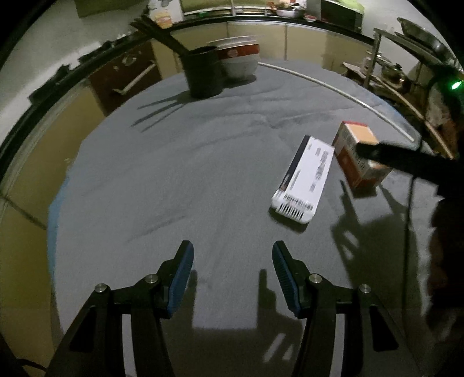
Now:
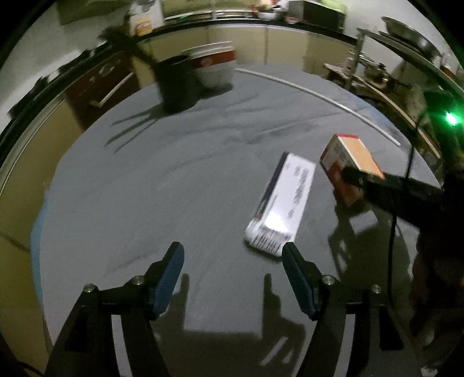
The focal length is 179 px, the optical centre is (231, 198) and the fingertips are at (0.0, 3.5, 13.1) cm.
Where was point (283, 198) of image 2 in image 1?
[305, 174]
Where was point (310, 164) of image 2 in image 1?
[329, 147]
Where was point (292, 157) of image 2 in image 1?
[313, 139]
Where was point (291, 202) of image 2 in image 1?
[313, 177]
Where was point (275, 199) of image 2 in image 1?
[298, 174]
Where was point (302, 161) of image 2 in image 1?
[322, 144]
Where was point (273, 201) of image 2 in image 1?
[296, 176]
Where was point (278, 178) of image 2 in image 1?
[301, 156]
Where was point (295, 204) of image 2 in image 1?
[316, 179]
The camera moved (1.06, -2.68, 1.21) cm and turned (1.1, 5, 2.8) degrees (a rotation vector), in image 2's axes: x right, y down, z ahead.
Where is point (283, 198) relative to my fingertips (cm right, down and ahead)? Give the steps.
Same point in image 1: (305, 174)
Lens distortion: too large to triangulate
Depth by eye ≈ 17.6 cm
Right of the camera = (x - centre x) · depth / focal length = (283 - 231) · 17.6 / 179 = 5.1 cm
Down from the camera = (y - centre y) · depth / focal length = (198 - 198) · 17.6 / 179 = 0.0 cm
From the fingertips = (right, down, depth) - fingertips = (5.1, 0.0, 17.6) - (0.0, 3.5, 13.1) = (5.1, -3.5, 4.5) cm
Is that point where the fingertips would close? no
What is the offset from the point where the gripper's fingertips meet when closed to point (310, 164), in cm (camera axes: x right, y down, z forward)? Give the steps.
Same point in image 1: (329, 147)
Lens distortion: too large to triangulate
Depth by eye ≈ 19.9 cm
Right of the camera ≈ 9.6 cm
Down from the camera ≈ -4.1 cm
From the fingertips = (right, down, depth) - fingertips = (9.6, -4.1, 19.9) - (0.0, 3.5, 13.1) = (9.6, -7.6, 6.8) cm
Is that point where the fingertips would close? no
